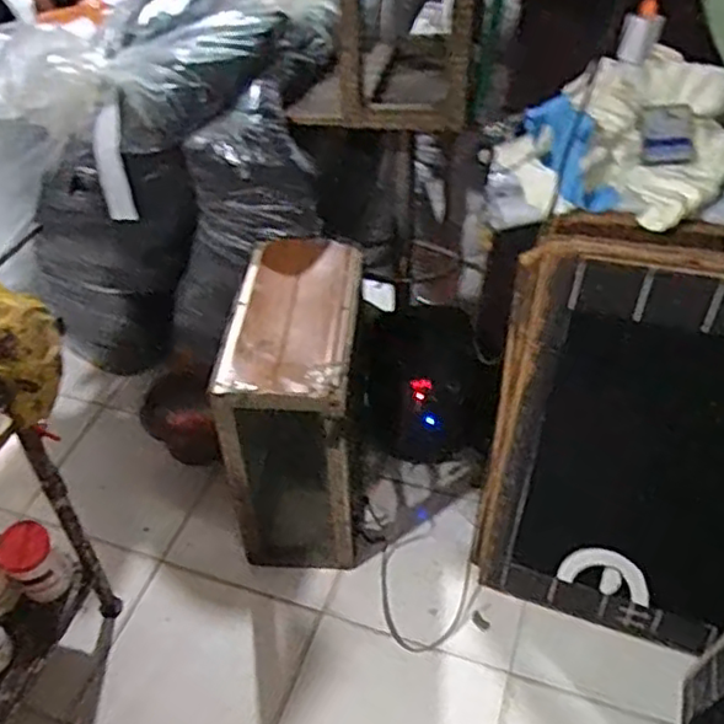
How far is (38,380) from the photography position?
113.9cm

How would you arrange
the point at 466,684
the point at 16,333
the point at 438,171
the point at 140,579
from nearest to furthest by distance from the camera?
the point at 16,333
the point at 466,684
the point at 140,579
the point at 438,171

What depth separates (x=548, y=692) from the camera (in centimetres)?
146.8

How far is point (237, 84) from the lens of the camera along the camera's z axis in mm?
1603

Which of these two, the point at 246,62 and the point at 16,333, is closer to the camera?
the point at 16,333

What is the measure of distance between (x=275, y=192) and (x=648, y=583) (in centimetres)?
110.9

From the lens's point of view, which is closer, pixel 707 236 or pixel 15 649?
pixel 707 236

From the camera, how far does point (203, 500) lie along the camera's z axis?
70.01 inches

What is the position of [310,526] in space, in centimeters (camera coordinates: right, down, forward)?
(-12.1, 38.0, 168.3)

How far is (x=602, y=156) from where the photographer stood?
1.310m

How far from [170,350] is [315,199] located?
2.611 feet

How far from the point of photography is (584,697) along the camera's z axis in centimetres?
145.7

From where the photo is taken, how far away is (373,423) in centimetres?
191.9

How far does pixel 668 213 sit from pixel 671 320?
20.4 centimetres

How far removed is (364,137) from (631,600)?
121.5cm

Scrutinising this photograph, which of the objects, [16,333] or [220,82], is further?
[220,82]

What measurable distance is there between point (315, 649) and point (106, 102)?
125.5 cm

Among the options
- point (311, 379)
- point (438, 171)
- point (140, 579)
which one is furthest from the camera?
point (438, 171)

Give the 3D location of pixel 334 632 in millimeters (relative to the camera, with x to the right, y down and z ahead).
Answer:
(-60, 581, 1561)

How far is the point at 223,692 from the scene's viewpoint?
1535 millimetres

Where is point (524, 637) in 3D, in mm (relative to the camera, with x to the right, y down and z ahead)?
(335, 575, 1552)

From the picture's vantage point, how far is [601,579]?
154.3 centimetres

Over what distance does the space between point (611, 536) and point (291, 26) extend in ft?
4.232
